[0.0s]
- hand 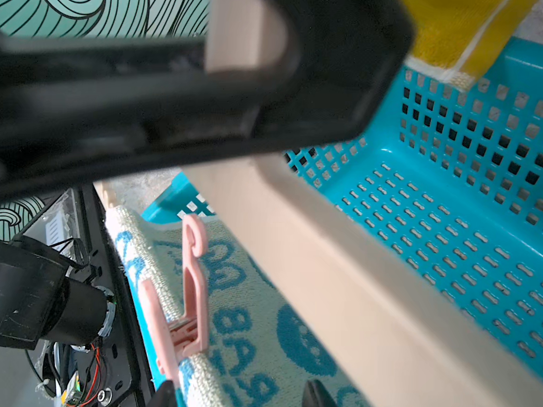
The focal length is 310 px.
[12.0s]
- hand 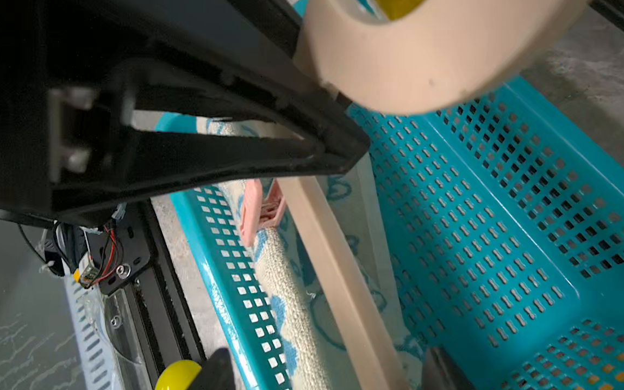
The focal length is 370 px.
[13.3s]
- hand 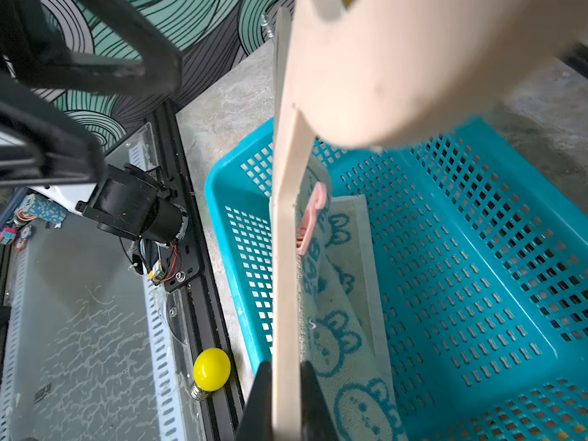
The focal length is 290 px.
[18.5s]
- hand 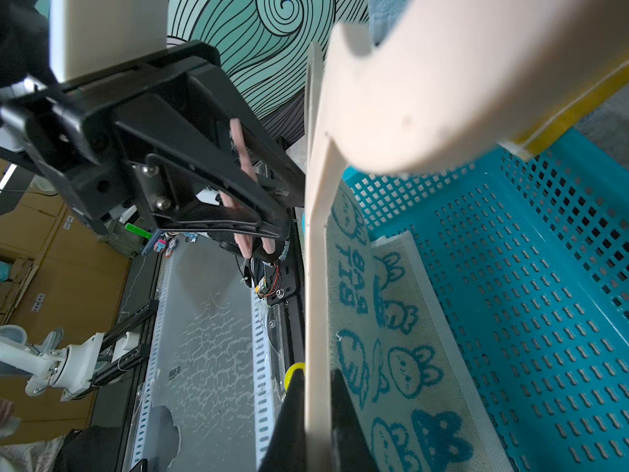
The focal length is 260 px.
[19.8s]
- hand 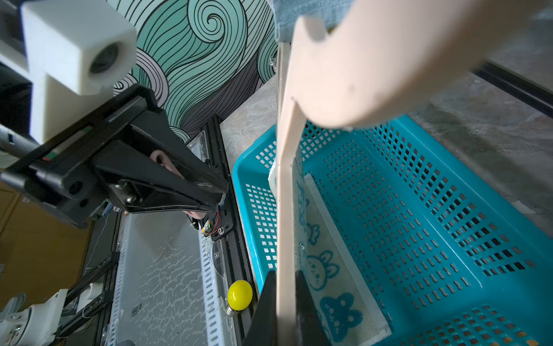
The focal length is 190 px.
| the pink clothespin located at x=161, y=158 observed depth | 0.151m |
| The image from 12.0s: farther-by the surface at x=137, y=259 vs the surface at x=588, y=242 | 0.158m |
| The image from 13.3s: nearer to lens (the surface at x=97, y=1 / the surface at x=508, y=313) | The surface at x=97, y=1 |
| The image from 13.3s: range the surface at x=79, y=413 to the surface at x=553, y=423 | 0.578m |
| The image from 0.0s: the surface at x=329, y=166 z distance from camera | 0.313m |
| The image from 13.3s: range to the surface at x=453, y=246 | 0.320m |
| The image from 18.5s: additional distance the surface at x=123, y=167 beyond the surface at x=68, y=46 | 0.023m |
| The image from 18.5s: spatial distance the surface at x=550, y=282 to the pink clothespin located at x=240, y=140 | 0.318m |
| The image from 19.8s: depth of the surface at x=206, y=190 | 0.159m |
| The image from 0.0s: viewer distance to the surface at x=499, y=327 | 0.215m |
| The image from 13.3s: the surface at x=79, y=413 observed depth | 0.435m |
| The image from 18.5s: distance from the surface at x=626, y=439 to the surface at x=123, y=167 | 0.380m |
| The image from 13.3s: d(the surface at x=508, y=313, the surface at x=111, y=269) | 0.586m |
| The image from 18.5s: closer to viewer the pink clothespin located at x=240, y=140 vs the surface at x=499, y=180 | The pink clothespin located at x=240, y=140 |
